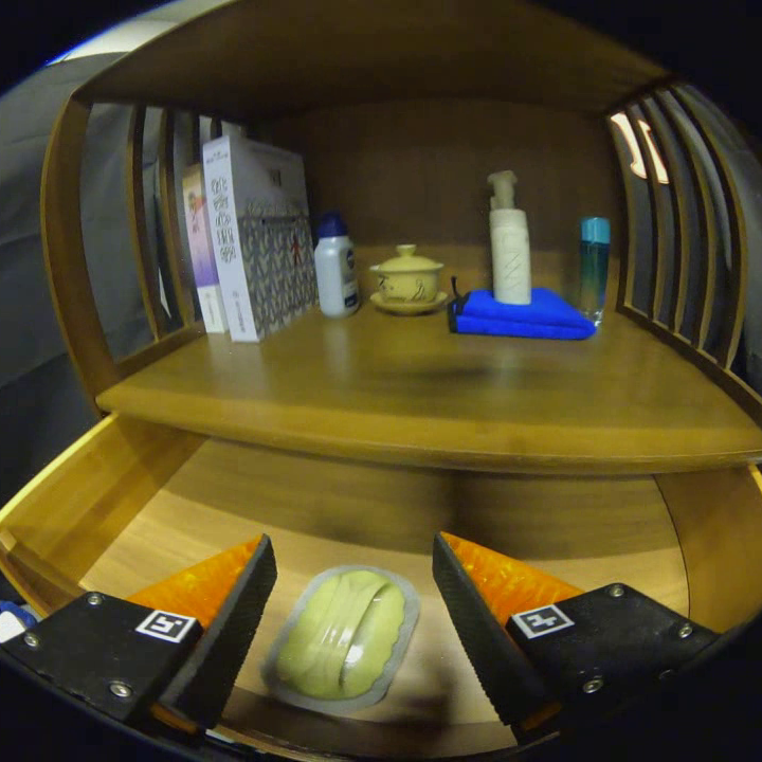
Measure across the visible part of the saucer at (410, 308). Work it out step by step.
True size ≈ 7.9 cm
Edge pixels: (374, 304), (446, 302)
Apparent size = √((446 - 374)² + (304 - 302)²) = 72 px
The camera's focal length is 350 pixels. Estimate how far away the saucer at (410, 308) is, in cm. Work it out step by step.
Depth = focal length × true size / apparent size = 350 × 7.9 / 72 = 38.4 cm
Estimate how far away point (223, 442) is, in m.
0.354
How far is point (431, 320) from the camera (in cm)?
34.8
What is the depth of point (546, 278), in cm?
38.7
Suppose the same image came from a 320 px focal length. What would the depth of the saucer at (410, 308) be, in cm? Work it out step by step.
Depth = focal length × true size / apparent size = 320 × 7.9 / 72 = 35.1 cm
